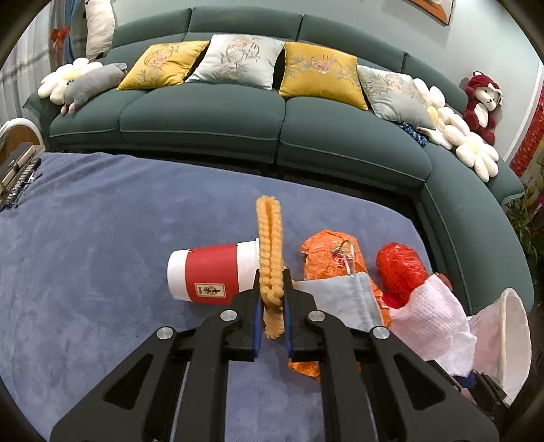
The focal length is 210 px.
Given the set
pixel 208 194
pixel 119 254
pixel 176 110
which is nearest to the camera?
pixel 119 254

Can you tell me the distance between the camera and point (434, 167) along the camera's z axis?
0.73 m

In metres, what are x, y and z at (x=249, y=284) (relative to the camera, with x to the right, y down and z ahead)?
(-0.019, 0.051, 0.165)

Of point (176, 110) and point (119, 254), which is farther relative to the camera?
point (176, 110)

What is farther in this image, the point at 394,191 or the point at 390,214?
the point at 394,191

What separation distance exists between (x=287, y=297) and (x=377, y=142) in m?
0.82

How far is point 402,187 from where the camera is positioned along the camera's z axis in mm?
813

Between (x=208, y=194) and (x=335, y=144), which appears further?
(x=335, y=144)

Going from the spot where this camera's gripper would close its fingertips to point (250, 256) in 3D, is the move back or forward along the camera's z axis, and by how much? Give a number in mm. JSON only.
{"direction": "forward", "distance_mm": 44}

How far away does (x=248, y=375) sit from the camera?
16.2 cm

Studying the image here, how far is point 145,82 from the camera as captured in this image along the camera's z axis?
0.75 metres

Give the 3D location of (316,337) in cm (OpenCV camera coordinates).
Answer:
(1.6, 4.3, 6.7)

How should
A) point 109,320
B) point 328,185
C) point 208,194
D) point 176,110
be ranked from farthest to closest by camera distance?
point 328,185 > point 176,110 > point 208,194 > point 109,320

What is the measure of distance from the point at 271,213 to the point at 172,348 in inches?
3.73

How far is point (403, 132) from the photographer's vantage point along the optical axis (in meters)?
0.81

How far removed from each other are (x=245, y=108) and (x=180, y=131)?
0.862 ft

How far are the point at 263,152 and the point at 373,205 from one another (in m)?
0.53

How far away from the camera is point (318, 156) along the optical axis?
74.7 cm

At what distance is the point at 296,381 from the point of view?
16.3 centimetres

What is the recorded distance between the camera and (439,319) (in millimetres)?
141

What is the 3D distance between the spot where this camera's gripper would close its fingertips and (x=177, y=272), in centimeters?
9.4

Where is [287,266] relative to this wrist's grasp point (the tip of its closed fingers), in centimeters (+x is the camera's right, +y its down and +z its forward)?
(1.9, 2.1, 12.1)

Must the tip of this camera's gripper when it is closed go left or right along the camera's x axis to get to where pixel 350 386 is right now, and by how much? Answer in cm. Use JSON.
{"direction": "right", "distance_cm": 2.1}

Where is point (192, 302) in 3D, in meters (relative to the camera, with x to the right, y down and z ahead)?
(-0.086, 0.088, 0.202)

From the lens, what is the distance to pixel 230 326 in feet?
0.23

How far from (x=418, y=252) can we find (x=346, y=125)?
23.53 inches

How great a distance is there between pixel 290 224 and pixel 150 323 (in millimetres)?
222
